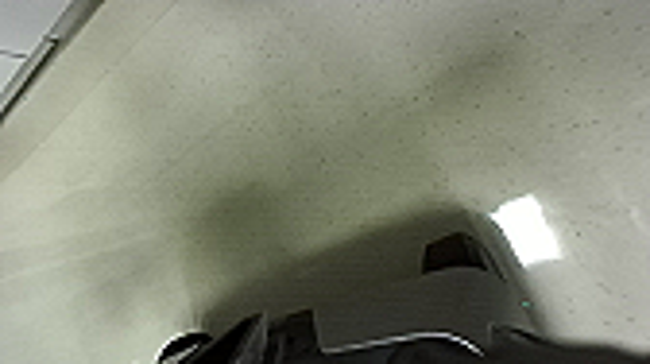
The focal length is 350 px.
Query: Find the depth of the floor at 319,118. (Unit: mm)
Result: 642 millimeters
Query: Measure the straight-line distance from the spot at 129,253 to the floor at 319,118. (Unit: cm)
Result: 63.2 centimeters
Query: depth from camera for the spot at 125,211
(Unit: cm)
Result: 88.9 centimeters
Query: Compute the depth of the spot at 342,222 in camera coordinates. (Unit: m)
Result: 0.636 meters
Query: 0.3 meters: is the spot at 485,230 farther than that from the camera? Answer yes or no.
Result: Yes
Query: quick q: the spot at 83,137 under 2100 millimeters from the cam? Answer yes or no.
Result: Yes
